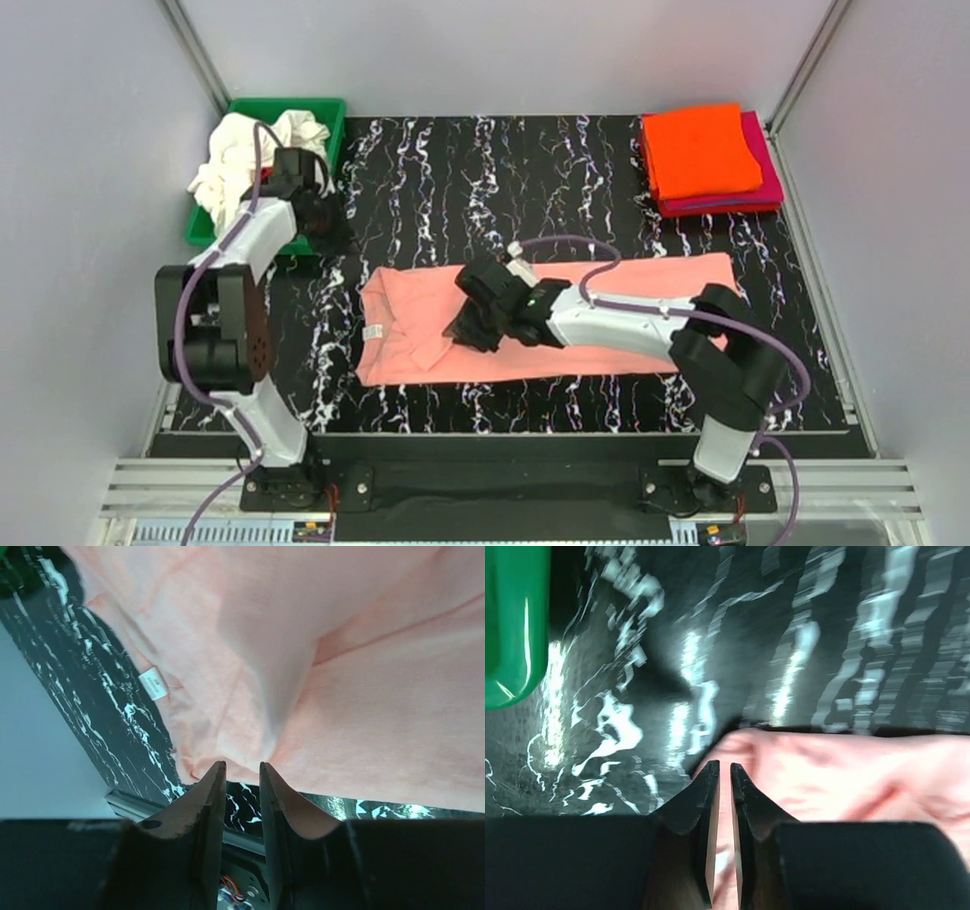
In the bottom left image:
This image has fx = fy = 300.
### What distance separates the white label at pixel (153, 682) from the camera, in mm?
Maybe 259 millimetres.

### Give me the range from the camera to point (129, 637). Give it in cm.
Maybe 24.8 centimetres.

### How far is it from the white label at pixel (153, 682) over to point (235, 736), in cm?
Around 9.4 centimetres, point to point.

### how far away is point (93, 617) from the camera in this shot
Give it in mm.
Close to 273 millimetres.

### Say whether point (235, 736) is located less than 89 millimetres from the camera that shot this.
no

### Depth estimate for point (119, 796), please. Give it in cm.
Maybe 54.4 centimetres.

